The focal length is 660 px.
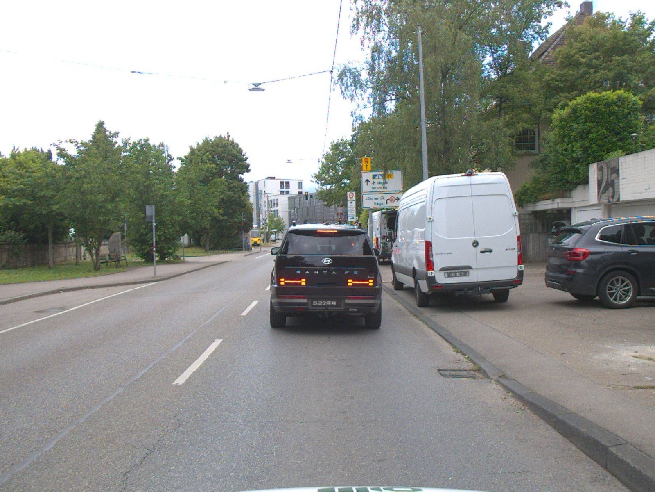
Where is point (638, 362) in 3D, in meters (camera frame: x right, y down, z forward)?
(3.55, 1.26, 7.51)

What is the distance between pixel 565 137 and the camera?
80.4 feet

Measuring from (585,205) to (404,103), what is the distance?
13.8 metres

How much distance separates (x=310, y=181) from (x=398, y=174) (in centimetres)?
4042

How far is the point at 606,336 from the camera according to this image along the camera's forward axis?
931cm

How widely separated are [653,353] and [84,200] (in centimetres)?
2757

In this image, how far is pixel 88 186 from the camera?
29867 millimetres

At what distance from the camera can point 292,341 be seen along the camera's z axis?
993 centimetres

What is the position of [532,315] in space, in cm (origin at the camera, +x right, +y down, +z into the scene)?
(371, 120, 1189)

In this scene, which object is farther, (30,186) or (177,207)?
(177,207)

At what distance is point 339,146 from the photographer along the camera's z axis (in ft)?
236

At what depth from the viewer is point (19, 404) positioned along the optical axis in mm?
6275

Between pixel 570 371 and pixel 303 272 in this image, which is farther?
pixel 303 272

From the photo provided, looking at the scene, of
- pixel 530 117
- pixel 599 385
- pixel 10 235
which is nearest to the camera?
pixel 599 385

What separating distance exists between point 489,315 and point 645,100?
19.4 m

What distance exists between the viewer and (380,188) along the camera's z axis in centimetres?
3192

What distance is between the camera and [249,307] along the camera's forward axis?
1423cm

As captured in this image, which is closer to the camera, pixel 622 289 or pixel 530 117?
pixel 622 289

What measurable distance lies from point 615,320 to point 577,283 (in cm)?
168

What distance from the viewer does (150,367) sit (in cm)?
772

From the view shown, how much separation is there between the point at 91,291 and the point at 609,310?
17.1 meters

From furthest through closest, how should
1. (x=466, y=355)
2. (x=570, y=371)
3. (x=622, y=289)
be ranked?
(x=622, y=289), (x=466, y=355), (x=570, y=371)

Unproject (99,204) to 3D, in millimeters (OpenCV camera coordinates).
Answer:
(-10216, -1771, 29777)
